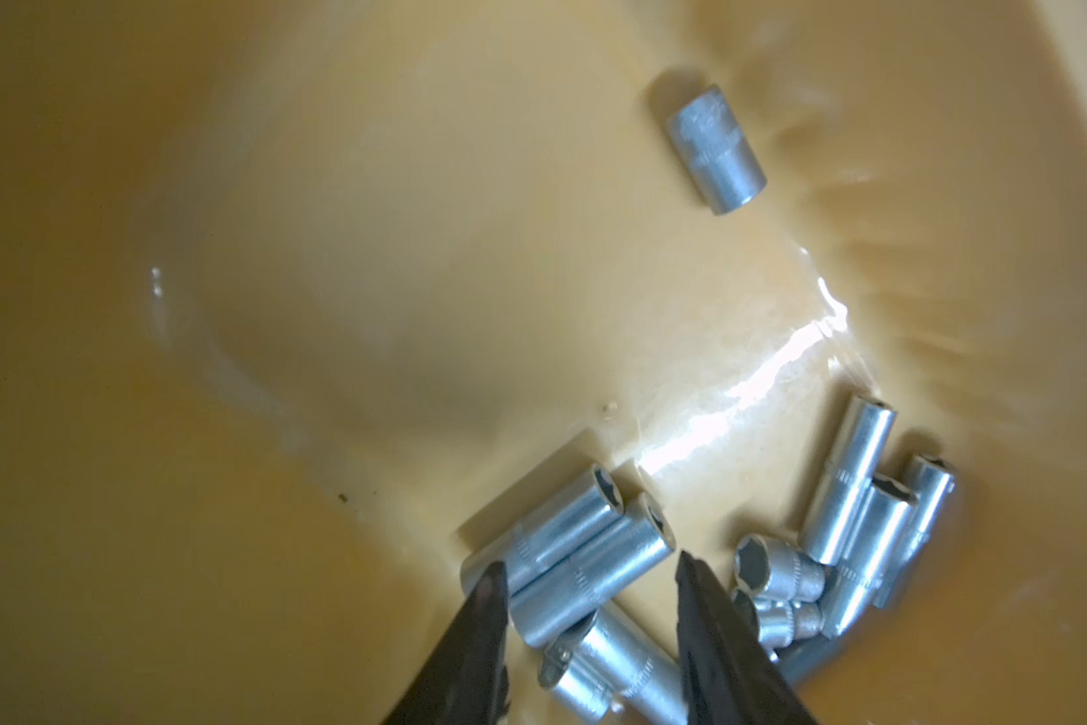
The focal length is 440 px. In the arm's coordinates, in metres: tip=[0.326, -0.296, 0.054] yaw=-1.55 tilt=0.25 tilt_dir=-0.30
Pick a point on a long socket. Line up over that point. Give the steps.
Long socket: at (579, 580)
Going straight down, the gripper lands at: (589, 518)
Offset right in the picture: about -0.003 m
Offset up in the picture: about -0.017 m
Picture right, in the arm's axes = (cos(yaw), sin(yaw)) = (cos(-1.55), sin(-1.55)) = (0.021, -1.000)
Picture up, in the arm's axes = (-sin(yaw), cos(yaw)) = (1.000, 0.021)
Move = offset right * picture right + offset up * picture up = -0.003 * (0.021, -1.000) + (-0.017) * (1.000, 0.021) = (-0.017, 0.003) m
New position = tip + move = (0.326, -0.296) + (-0.017, 0.003) = (0.309, -0.293) m
Distance to move = sqrt((-0.017)^2 + 0.003^2) = 0.017 m
Lined up already (within 0.02 m)? 0.017 < 0.02, so yes
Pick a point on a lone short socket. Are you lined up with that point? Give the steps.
Lone short socket: at (716, 153)
Going straight down, the gripper lands at: (589, 518)
Offset right in the picture: about 0.030 m
Offset up in the picture: about 0.083 m
Picture right, in the arm's axes = (cos(yaw), sin(yaw)) = (cos(-1.55), sin(-1.55)) = (0.021, -1.000)
Picture up, in the arm's axes = (-sin(yaw), cos(yaw)) = (1.000, 0.021)
Move = offset right * picture right + offset up * picture up = 0.030 * (0.021, -1.000) + 0.083 * (1.000, 0.021) = (0.084, -0.028) m
New position = tip + move = (0.326, -0.296) + (0.084, -0.028) = (0.410, -0.324) m
Distance to move = sqrt(0.084^2 + (-0.028)^2) = 0.089 m
Lined up (within 0.02 m)? 0.089 >= 0.02, so no
